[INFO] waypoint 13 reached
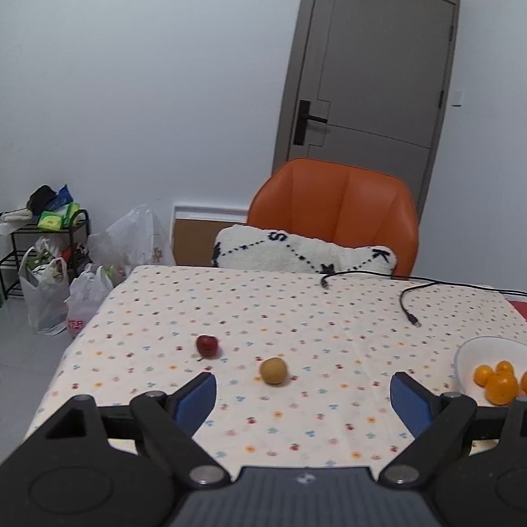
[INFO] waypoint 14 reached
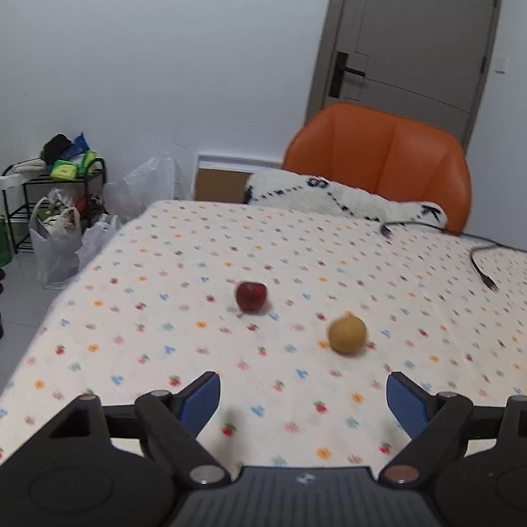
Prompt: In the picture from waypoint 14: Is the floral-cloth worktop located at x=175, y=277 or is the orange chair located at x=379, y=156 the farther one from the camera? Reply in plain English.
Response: The orange chair is further away.

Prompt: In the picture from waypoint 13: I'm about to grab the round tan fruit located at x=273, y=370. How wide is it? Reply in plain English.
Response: That'd be about 2.8 centimetres.

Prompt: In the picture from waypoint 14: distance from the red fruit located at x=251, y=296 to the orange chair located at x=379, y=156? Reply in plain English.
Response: Straight line: 69.3 centimetres.

